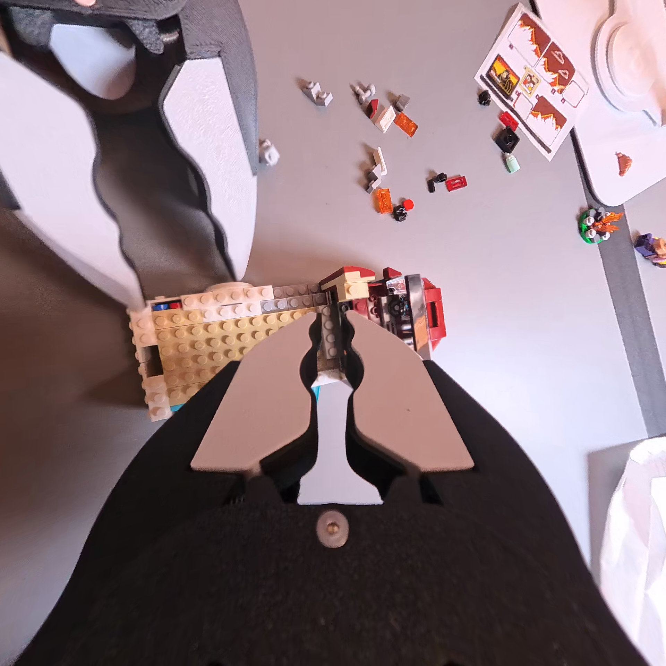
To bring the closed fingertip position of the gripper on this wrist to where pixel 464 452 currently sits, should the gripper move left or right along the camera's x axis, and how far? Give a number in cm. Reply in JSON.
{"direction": "right", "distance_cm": 3.2}

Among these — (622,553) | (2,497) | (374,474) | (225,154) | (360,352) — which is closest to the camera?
(374,474)

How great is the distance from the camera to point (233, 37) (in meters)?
0.10

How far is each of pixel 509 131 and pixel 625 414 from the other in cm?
30.0

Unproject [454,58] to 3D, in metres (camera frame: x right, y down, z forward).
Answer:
(0.095, -0.213, 0.217)

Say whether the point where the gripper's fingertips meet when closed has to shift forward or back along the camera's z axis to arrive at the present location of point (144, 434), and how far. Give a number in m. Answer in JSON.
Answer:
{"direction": "forward", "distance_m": 0.021}

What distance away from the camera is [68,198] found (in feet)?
0.33

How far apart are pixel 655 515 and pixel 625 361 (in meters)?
0.14

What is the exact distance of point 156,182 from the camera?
0.16 m

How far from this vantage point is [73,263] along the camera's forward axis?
0.369 ft

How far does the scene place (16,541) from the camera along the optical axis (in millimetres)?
150

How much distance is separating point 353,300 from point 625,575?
0.38m

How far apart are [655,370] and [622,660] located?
1.306 ft

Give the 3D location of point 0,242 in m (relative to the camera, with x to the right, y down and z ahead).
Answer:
(-0.172, -0.047, 0.144)

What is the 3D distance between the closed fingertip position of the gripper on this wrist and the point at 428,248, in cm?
11.8

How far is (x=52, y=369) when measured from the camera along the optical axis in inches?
6.00

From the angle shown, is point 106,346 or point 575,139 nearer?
point 106,346

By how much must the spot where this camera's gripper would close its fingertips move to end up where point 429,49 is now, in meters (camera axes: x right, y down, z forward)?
(0.073, -0.205, 0.066)

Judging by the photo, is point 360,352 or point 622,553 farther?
point 622,553

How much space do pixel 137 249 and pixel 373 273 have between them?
136mm

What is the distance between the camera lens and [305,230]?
0.19m

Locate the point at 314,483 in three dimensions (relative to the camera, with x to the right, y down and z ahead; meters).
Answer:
(-0.013, 0.105, 0.196)

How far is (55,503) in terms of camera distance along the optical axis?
0.506 ft

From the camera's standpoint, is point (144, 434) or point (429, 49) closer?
point (144, 434)

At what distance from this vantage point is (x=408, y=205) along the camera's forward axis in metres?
0.21

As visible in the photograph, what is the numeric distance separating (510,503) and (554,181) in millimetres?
303

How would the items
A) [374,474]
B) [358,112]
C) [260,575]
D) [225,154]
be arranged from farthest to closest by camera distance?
1. [358,112]
2. [225,154]
3. [374,474]
4. [260,575]
